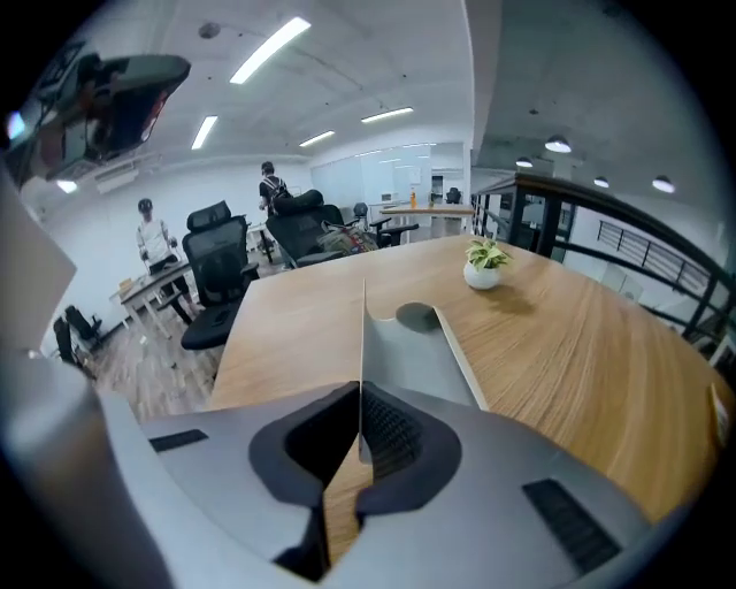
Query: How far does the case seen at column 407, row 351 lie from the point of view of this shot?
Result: around 18.4 cm
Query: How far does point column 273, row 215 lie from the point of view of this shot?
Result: around 92.4 cm
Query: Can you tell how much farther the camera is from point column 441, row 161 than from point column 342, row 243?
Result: around 296.0 cm
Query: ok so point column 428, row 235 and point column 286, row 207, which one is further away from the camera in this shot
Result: point column 428, row 235
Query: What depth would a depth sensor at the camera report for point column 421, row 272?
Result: around 35.9 cm
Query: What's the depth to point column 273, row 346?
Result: around 21.2 cm
